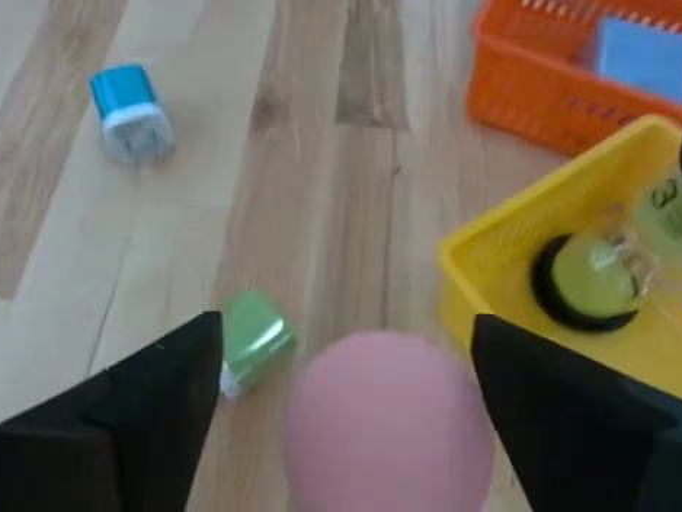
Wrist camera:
Sorting the light-blue block at column 639, row 54 and the pink cylinder at column 388, row 441 by pixel row counted from the top, largest first, which ends up first in the list: the pink cylinder at column 388, row 441 or the light-blue block at column 639, row 54?
the pink cylinder
With image x growing to the right, if the target is the light-blue block at column 639, row 54 and the gripper is at the pink cylinder at column 388, row 441, is the error (target x minus gripper x) positive or negative?
positive
If the light-blue block at column 639, row 54 tows the pink cylinder at column 388, row 441 behind it, which way is the pair heading in the image, left or right?
right
Laying a cloth over one half of the frame, left or right, which half leaves the part of the red basket at column 538, row 96 uncovered?
left
